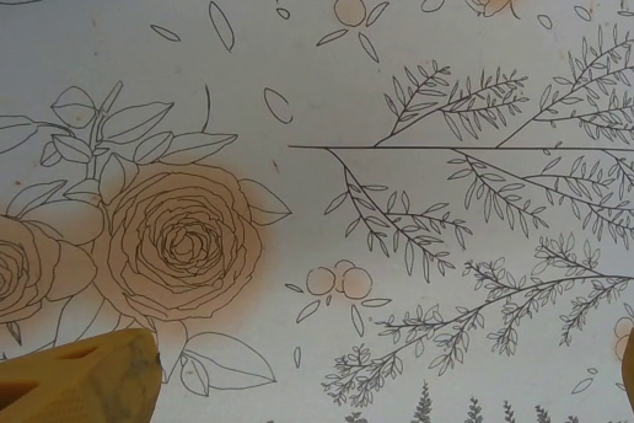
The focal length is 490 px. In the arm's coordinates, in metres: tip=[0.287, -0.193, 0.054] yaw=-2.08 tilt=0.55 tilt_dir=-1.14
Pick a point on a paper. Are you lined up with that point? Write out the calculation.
Paper: pixel (387, 142)
Spot straight below the gripper: (334, 293)
Error right in the image: about 0.016 m
Error up in the image: about 0.042 m
Image right, in the arm's axes = (cos(yaw), sin(yaw)) = (cos(-2.08), sin(-2.08)) = (-0.487, -0.873)
Image up, in the arm's axes = (-sin(yaw), cos(yaw)) = (0.873, -0.487)
Move = error right * image right + error up * image up = 0.016 * (-0.487, -0.873) + 0.042 * (0.873, -0.487) = (0.029, -0.034) m
Target = tip + move = (0.287, -0.193) + (0.029, -0.034) = (0.316, -0.227) m
Length of the move = sqrt(0.029^2 + (-0.034)^2) = 0.045 m
Lined up (within 0.02 m)? 0.045 >= 0.02, so no
